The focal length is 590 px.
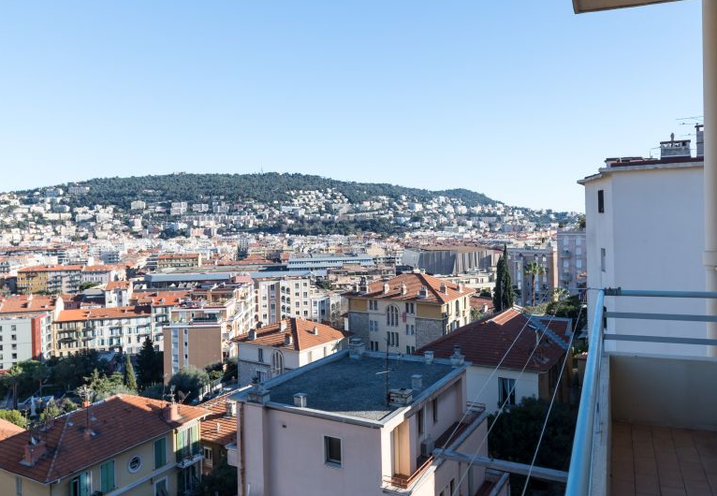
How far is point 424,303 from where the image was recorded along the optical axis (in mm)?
36976

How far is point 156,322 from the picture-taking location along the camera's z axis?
57.5 metres

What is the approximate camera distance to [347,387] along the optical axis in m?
13.3

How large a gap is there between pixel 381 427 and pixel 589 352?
8602 millimetres

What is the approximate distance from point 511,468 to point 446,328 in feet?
91.0

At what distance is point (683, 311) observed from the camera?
1029cm

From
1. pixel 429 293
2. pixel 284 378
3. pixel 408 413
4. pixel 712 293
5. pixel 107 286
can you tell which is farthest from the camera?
pixel 107 286

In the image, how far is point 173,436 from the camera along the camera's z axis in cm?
2051

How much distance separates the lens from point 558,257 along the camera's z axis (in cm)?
5453

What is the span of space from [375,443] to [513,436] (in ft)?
21.2

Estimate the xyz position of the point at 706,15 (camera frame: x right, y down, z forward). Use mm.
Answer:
(2398, -1608, 4002)

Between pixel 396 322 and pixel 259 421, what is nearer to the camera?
pixel 259 421

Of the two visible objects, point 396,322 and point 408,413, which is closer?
point 408,413

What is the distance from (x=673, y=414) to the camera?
3768 millimetres

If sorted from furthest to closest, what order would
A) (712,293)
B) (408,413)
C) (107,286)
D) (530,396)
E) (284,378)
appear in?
(107,286), (530,396), (284,378), (408,413), (712,293)

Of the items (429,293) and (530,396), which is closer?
(530,396)

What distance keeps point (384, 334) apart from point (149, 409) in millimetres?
20140

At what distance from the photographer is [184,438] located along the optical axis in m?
21.3

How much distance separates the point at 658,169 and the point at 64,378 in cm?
4498

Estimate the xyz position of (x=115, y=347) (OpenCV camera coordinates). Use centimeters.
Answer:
(-2316, 942, 5665)

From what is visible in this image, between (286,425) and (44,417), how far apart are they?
2368 cm

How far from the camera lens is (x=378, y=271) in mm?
76345

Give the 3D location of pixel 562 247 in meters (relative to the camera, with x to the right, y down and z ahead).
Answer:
(18.18, -0.11, 52.88)
